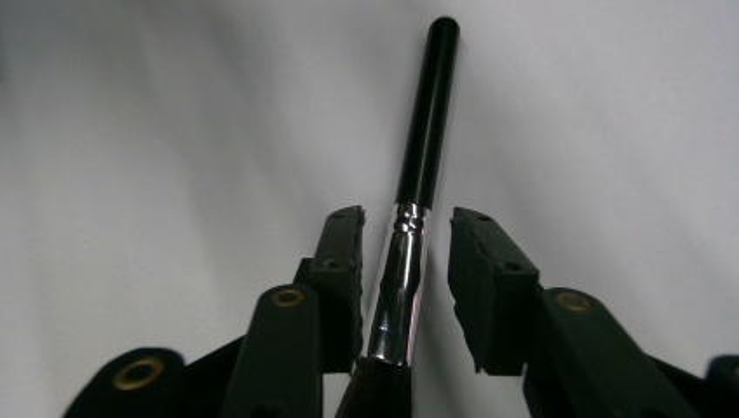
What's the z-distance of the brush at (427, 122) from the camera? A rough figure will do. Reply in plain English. 12 cm, roughly.
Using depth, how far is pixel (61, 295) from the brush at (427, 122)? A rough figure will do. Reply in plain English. Looks like 13 cm.
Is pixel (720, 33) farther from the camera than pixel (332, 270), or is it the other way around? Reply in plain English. My answer is pixel (720, 33).
